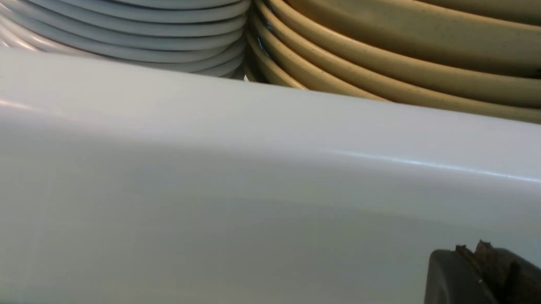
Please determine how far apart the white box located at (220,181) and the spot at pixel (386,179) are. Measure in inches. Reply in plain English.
A string stretched from the white box located at (220,181) to the spot at pixel (386,179) would measure 2.0 in.
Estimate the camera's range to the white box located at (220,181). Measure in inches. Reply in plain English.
The white box located at (220,181) has a depth from the camera of 5.8 in.
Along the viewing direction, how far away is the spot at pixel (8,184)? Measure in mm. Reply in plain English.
The z-distance from the camera to the spot at pixel (8,184) is 155 mm.
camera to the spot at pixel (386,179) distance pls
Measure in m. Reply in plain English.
The spot at pixel (386,179) sits 0.134 m from the camera.
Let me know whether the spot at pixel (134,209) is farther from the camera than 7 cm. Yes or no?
yes
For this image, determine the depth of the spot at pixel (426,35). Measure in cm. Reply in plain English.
From the lens, the spot at pixel (426,35) is about 18.4 cm away.
